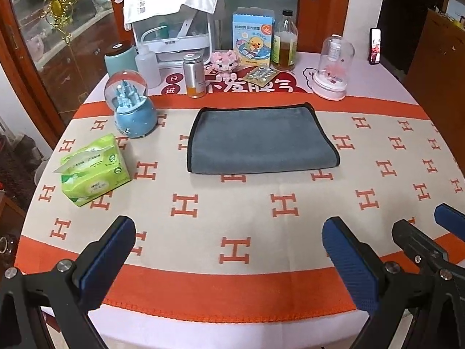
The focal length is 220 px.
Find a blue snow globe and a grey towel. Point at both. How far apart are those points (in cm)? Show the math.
Blue snow globe: at (130, 105), depth ≈ 44.5 cm
Grey towel: at (261, 140), depth ≈ 45.6 cm
Offset in the image plane ≈ 28.9 cm
Depth offset = 45.6 − 44.5 = 1.1 cm
Total distance = √(offset in the image plane² + depth offset²) = √(28.9² + 1.1²) = 28.9 cm
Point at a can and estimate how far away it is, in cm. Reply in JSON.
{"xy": [194, 75], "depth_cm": 52.9}
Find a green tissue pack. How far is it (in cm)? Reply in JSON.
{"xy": [95, 169], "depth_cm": 36.0}
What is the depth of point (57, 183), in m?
0.409
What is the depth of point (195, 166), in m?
0.401
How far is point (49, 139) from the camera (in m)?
1.115
